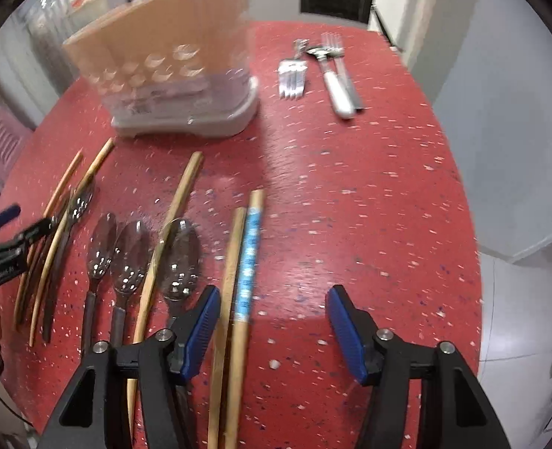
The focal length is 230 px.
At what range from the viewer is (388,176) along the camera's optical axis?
14.6 centimetres

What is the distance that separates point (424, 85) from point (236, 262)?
428 millimetres

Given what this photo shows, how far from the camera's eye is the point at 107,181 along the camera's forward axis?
0.155 m

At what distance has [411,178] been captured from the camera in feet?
0.476

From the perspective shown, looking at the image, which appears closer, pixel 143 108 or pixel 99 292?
pixel 99 292

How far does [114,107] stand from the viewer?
15.4 centimetres

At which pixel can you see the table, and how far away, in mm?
(354,202), 138 mm

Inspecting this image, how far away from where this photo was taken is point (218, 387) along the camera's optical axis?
0.307ft

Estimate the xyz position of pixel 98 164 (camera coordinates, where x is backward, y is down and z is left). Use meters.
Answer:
(-0.165, -0.059, 0.170)

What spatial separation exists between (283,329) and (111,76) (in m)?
0.221

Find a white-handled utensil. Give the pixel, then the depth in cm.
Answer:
[337, 90], 17.9 cm

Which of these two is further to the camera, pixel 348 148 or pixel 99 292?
pixel 348 148

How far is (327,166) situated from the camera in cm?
15.0

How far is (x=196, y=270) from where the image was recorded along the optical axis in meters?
0.118

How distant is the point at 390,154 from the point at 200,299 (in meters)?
0.162

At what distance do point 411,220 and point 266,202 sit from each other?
0.095 metres

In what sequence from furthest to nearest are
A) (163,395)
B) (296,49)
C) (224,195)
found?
(296,49)
(224,195)
(163,395)

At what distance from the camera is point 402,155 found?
0.154 metres

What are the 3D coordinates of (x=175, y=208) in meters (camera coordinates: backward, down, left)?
(-0.135, -0.011, 0.063)
